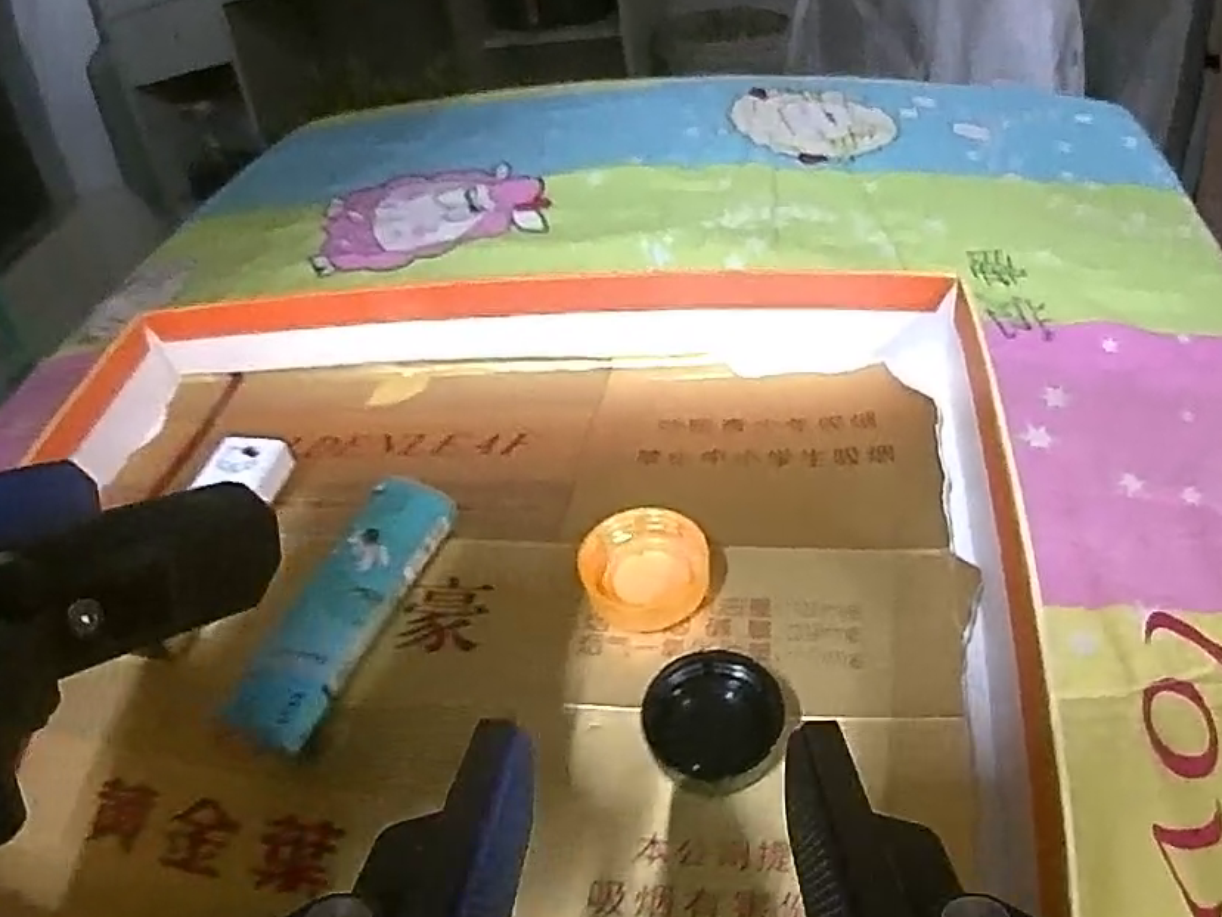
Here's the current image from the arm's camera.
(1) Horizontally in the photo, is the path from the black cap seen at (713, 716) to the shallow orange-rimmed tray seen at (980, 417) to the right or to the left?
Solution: Right.
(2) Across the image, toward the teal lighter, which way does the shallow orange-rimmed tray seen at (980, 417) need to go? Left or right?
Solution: Left.
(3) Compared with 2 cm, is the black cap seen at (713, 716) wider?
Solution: Yes.
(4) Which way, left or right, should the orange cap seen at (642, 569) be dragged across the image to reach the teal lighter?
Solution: Left.
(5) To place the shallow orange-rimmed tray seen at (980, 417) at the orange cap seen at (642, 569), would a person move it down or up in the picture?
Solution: Down.
